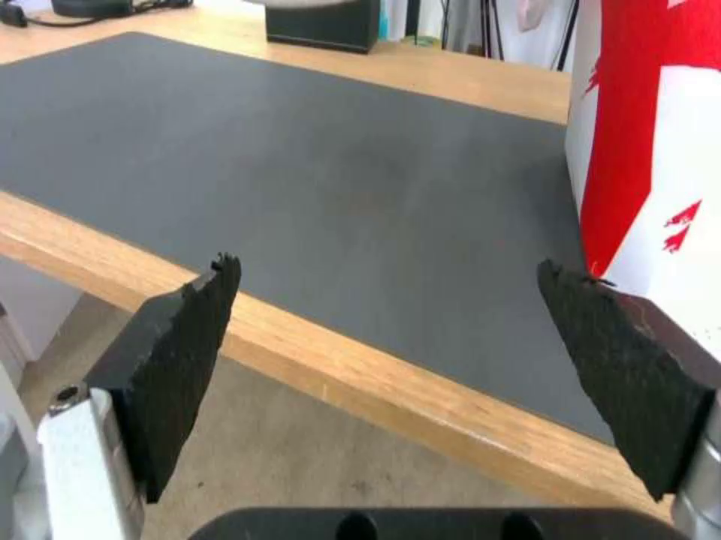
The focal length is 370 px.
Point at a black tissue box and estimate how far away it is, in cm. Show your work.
Pixel: (344, 27)
Opposite edges: (266, 26), (378, 26)
Size in pixels = 378 - 266 = 112 px
Actual size ~ 21.5 cm
Distance from the camera = focal length * actual size / size in pixels = 370 * 21.5 / 112 = 71.0 cm
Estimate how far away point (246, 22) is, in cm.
81.2
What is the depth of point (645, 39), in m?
0.210
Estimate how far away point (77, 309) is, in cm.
130.0
